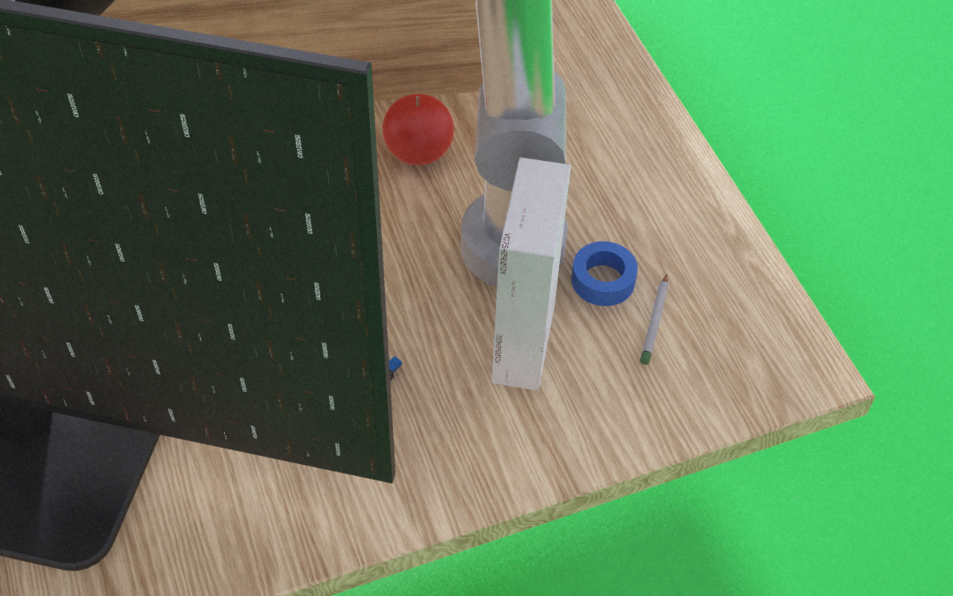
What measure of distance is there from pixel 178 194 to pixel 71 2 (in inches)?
9.75

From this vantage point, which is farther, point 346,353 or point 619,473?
point 619,473

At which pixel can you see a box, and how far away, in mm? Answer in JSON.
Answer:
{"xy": [528, 272], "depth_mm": 888}

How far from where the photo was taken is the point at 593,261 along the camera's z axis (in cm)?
107.2

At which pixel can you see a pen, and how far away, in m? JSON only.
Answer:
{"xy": [654, 321], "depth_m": 1.037}

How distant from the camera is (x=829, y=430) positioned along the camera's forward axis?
183.3 cm

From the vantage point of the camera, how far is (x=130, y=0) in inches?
41.58

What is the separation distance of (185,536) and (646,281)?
42.0cm

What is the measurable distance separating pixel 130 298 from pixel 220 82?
0.686 feet

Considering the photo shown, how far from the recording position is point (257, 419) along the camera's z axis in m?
0.840

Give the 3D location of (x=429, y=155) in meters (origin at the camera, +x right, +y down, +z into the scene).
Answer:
(-0.040, -0.123, 1.113)

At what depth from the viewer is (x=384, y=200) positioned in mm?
1118

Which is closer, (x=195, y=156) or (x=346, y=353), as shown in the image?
(x=195, y=156)

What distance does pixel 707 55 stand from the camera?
2291mm

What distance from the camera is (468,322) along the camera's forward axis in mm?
1042

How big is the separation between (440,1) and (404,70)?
0.083 metres

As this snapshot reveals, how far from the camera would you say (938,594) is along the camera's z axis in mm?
1687

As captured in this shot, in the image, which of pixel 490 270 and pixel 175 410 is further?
pixel 490 270

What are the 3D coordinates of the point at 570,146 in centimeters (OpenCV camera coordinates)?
(8.4, -13.6, 116.0)
